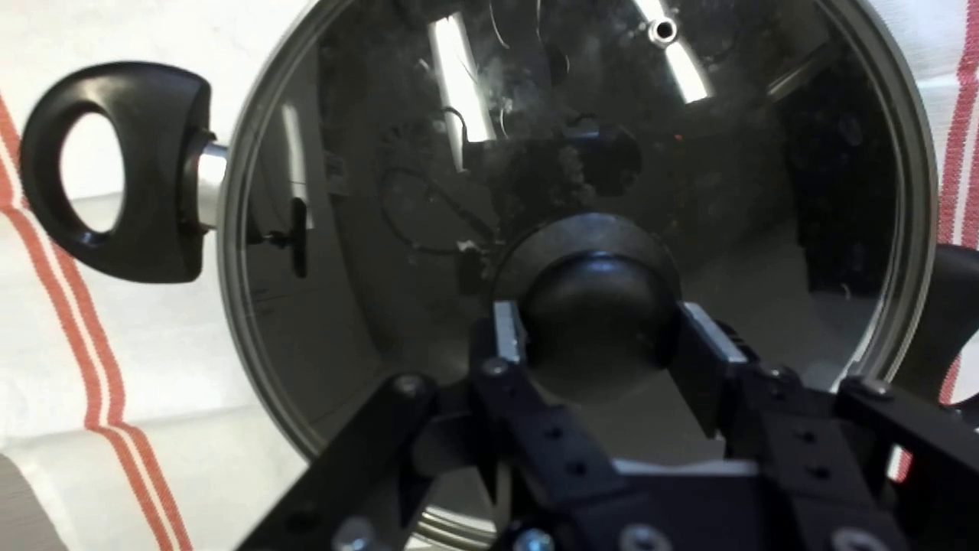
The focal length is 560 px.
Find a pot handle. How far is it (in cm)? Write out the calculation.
Location: (145, 259)
Endpoints: (100, 272), (140, 61)
Size in pixels = √((140 - 100)² + (272 - 61)²) = 215 px
True size ≈ 8.3 cm
Depth = focal length × true size / size in pixels = 560 × 8.3 / 215 = 21.6 cm
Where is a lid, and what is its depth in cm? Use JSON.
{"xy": [382, 229], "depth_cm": 20.9}
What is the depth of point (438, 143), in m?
0.199
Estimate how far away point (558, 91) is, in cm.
19.4
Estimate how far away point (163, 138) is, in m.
0.216
